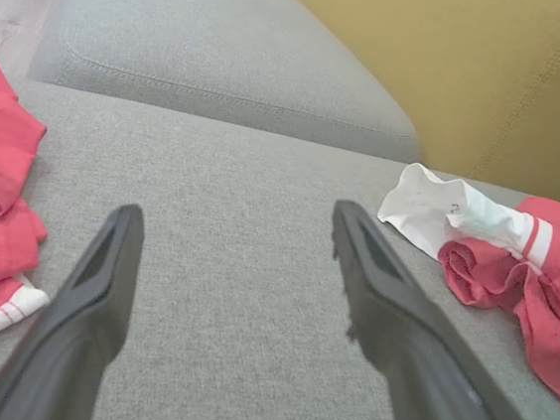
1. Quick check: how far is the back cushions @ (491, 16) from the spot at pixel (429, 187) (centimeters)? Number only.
50
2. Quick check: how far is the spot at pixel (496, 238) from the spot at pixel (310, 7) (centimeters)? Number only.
113
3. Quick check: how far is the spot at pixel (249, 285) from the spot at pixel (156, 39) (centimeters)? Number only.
45
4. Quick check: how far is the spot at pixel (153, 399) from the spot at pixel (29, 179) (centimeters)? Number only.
15
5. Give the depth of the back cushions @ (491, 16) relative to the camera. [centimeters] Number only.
72
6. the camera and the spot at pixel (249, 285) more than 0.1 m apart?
Yes
